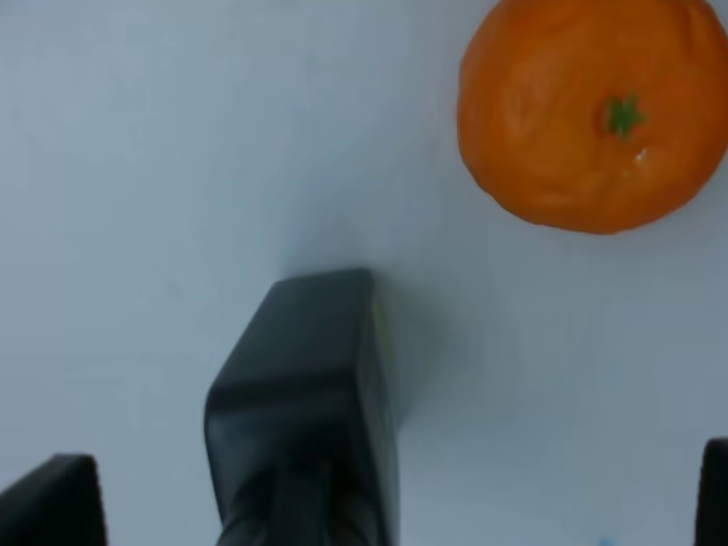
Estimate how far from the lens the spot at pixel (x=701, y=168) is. Its depth is about 20.1 centimeters.
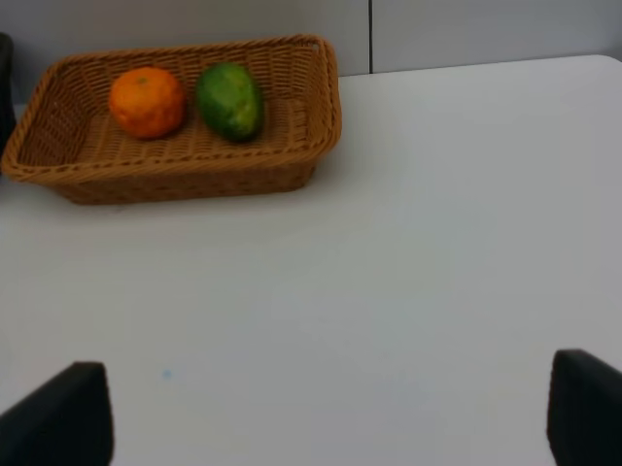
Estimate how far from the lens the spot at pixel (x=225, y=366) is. Its depth is about 41.4 centimeters.
